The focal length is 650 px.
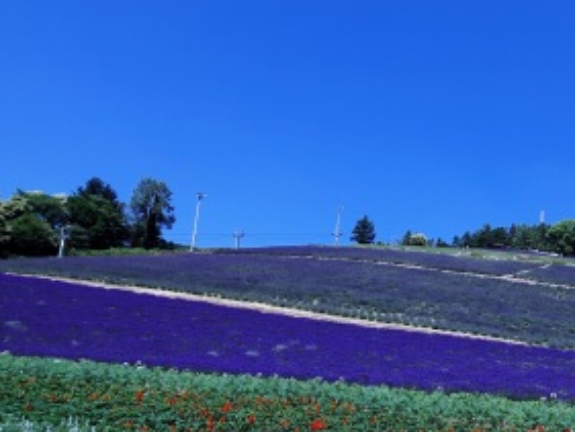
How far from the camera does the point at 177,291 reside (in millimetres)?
40135

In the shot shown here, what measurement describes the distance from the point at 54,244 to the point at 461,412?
7913 centimetres

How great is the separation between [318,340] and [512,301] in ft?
66.5

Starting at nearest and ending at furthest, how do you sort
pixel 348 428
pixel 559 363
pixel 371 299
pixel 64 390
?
pixel 348 428 < pixel 64 390 < pixel 559 363 < pixel 371 299

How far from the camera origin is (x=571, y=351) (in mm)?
26207

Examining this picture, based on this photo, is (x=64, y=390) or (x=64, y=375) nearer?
(x=64, y=390)

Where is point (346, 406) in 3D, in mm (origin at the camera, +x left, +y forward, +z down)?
(-1290, 13428, 3940)

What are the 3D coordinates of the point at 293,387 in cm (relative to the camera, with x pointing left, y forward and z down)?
(-26, 1664, 434)

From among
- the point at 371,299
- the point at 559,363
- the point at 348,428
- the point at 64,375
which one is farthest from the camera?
the point at 371,299

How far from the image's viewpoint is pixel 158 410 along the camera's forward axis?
42.4 feet

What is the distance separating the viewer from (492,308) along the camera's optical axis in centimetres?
3824

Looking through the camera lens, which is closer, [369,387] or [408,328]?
[369,387]

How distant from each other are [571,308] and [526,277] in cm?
1788

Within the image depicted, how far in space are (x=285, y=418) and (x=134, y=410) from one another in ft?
9.49

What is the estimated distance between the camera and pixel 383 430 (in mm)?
11498

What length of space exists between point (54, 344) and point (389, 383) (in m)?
12.2

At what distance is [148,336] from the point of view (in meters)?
26.0

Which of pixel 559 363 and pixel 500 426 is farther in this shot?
pixel 559 363

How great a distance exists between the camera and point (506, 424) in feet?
39.4

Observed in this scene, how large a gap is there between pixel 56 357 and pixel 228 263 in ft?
104

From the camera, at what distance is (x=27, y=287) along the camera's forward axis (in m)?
37.4

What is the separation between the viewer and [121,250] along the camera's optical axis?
85.6 m

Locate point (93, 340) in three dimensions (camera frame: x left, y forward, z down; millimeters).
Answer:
(6713, 25204, 4504)
